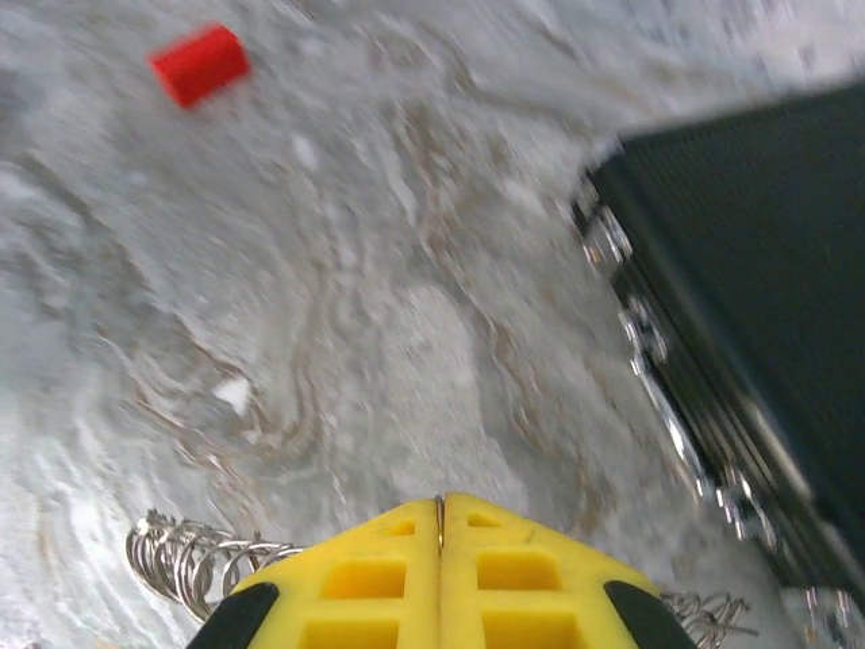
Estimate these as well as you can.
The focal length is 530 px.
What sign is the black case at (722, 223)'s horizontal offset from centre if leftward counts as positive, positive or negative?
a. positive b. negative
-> b.
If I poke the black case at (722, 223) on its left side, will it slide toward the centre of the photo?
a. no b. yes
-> a.
